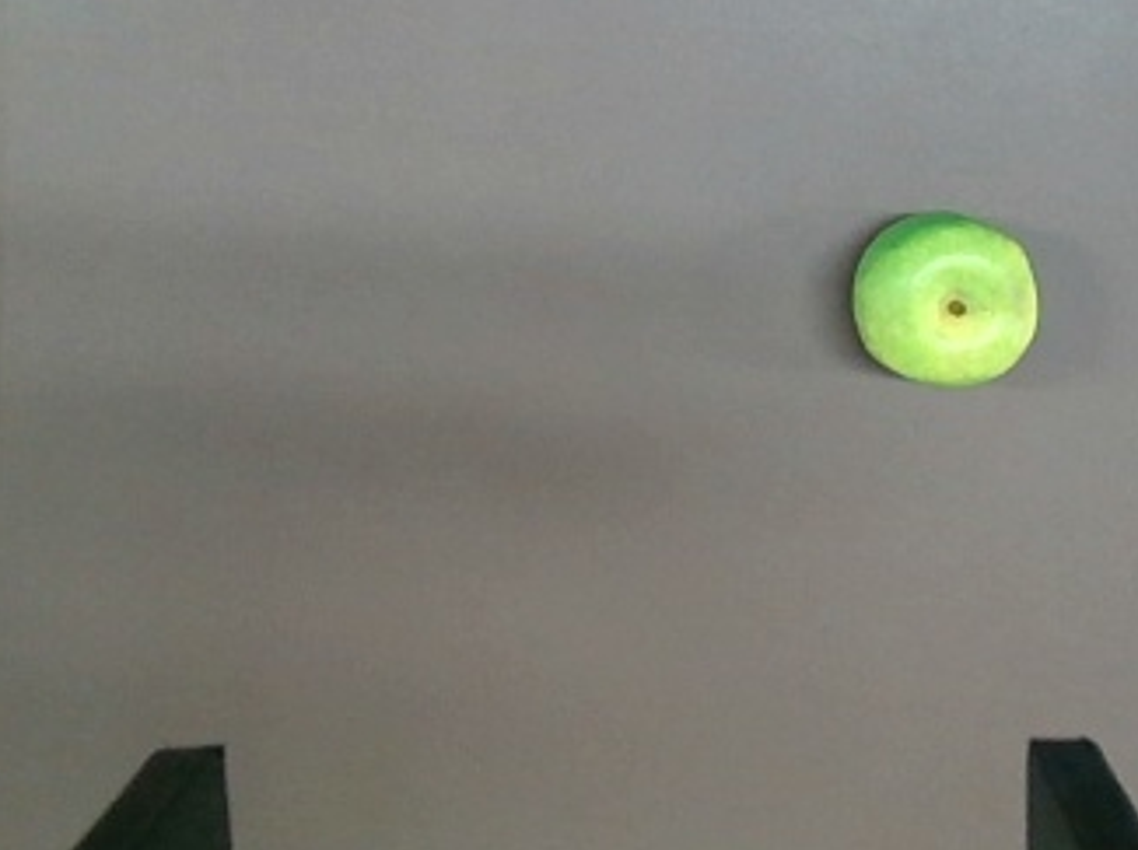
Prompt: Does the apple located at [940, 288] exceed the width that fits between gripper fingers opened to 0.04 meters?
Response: Yes

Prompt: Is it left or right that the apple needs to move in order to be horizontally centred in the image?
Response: left

